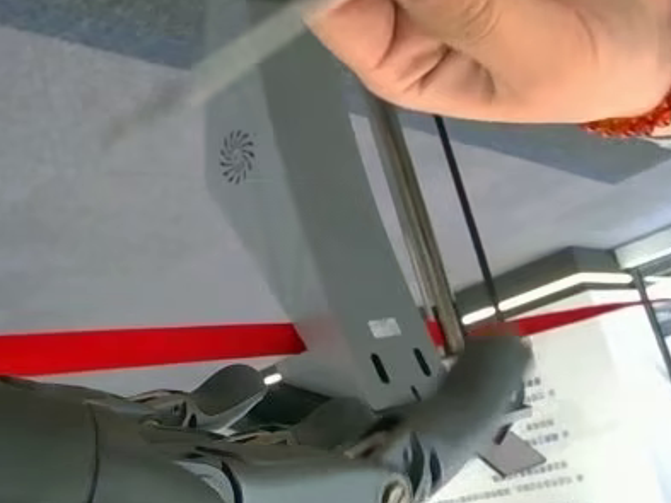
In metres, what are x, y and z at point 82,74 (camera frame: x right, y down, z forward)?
(-0.609, -0.427, 1.754)

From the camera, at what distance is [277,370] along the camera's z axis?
1.135 m

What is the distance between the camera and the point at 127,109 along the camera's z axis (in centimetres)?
195.7

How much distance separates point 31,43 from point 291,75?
73.6 cm

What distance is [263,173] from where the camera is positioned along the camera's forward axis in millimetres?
1157

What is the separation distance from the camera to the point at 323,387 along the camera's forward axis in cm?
106.7

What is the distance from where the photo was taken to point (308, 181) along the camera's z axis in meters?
1.137

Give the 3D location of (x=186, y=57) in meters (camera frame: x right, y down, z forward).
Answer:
(-0.365, -0.476, 1.797)

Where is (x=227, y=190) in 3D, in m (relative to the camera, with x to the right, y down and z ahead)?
(-0.182, -0.103, 1.233)

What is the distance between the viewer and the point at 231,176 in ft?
4.006

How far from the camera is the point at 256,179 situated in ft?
3.847

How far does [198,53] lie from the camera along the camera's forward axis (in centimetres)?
179.8

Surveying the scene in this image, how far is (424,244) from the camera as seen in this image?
4.788 ft
